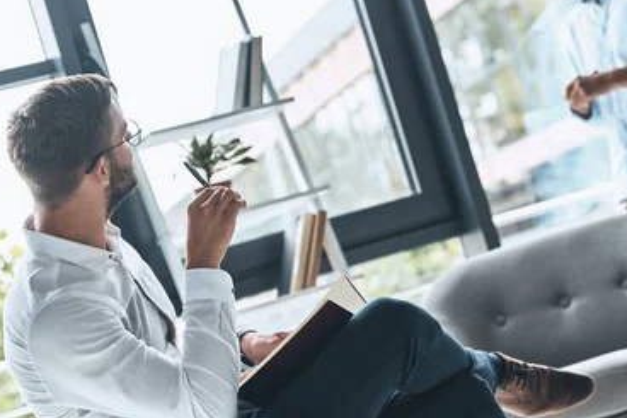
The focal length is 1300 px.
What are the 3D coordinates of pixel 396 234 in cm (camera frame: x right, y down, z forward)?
(24, 7, 374)

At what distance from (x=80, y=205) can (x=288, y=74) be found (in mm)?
1655

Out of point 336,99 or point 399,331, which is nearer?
point 399,331

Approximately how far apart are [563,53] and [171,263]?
148 centimetres

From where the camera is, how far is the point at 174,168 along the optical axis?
3483 mm

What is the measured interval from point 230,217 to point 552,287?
1.39 meters

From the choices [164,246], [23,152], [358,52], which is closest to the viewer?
[23,152]

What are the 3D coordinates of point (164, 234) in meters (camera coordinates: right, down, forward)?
(-0.36, 0.06, 3.21)

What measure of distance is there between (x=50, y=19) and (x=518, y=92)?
4.65 feet

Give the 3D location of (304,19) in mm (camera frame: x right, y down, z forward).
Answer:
(-27, -546, 3753)

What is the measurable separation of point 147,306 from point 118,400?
0.96ft

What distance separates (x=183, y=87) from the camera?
3.55 m

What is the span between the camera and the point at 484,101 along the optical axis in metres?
3.90

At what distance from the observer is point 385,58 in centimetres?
379

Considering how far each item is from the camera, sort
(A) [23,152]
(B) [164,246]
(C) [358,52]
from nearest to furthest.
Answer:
(A) [23,152]
(B) [164,246]
(C) [358,52]

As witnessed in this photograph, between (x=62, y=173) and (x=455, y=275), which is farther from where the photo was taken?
(x=455, y=275)

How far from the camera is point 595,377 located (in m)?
2.91

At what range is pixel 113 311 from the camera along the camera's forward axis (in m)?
2.01

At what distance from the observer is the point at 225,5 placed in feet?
12.0

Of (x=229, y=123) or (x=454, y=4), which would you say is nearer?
(x=229, y=123)

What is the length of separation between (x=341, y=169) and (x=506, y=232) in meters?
0.57

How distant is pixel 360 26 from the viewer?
12.6ft

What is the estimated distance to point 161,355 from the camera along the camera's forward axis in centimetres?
199
